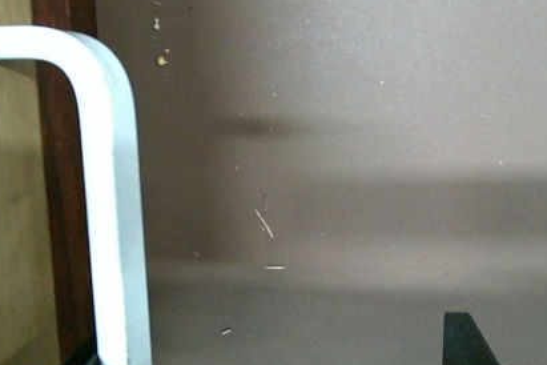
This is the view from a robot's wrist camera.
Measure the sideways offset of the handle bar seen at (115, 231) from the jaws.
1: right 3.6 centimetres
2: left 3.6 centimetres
2
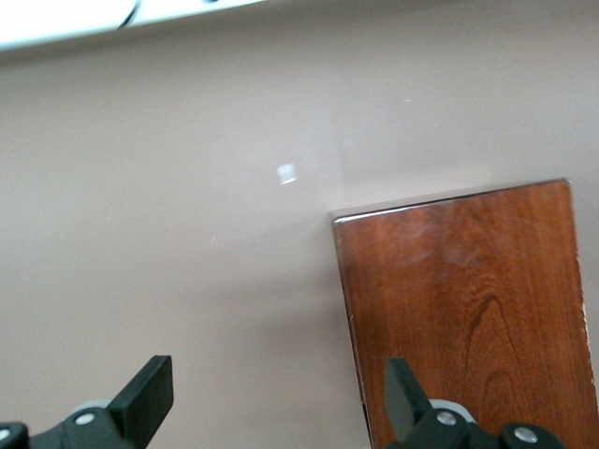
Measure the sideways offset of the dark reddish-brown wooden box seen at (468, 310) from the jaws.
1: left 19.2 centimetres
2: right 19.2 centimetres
2
